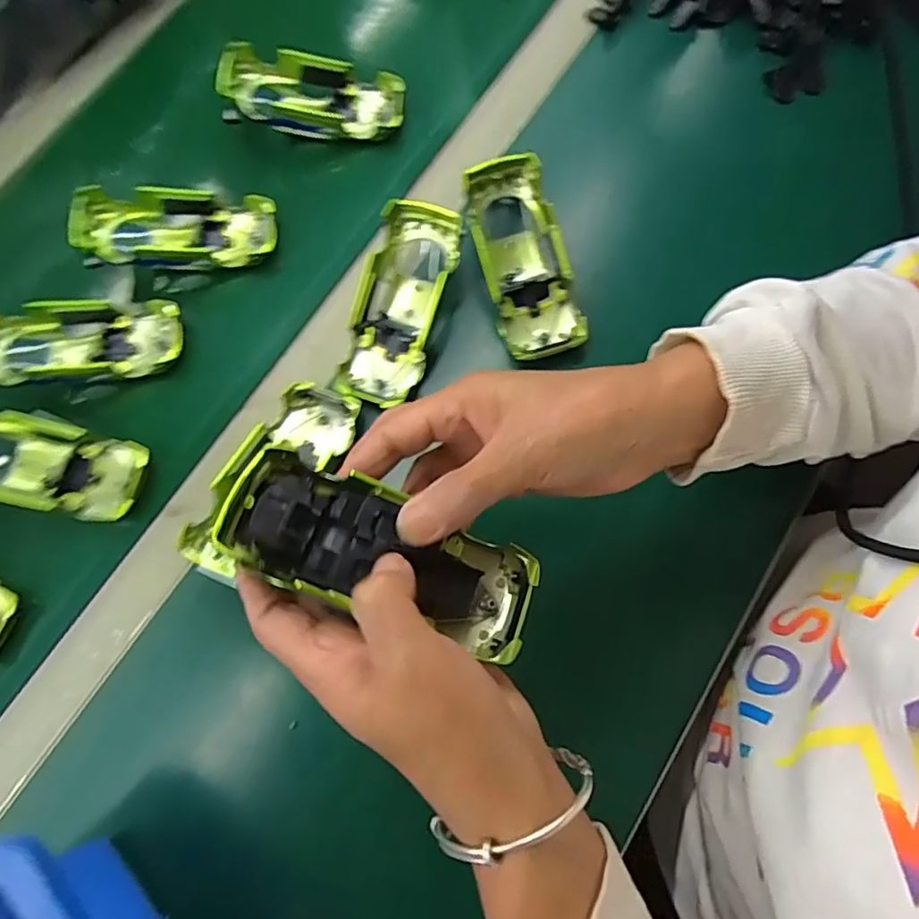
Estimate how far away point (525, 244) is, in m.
0.372
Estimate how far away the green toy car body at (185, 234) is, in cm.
42.9
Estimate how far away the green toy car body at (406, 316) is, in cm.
39.0
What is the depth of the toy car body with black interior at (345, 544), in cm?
24.8
